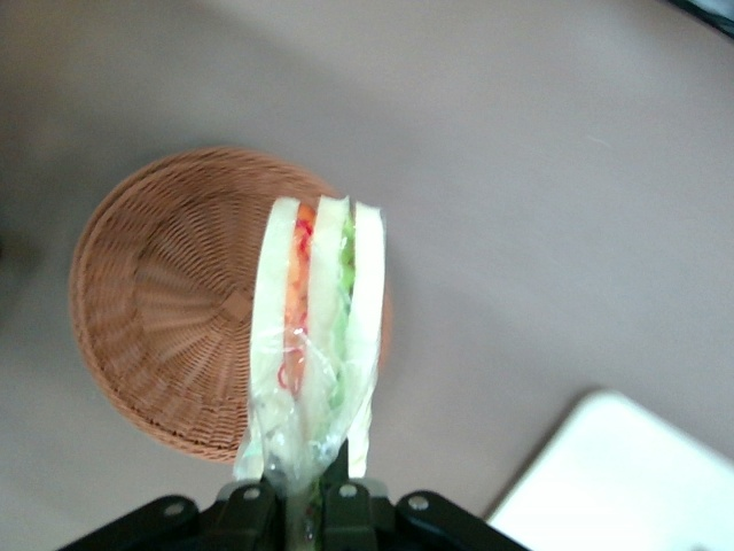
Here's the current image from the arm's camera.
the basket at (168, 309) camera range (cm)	43.7
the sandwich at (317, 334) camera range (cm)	14.5
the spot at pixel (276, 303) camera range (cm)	15.0
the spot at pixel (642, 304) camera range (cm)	44.0
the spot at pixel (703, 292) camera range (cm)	43.6
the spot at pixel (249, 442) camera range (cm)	14.0
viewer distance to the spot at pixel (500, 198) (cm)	42.8
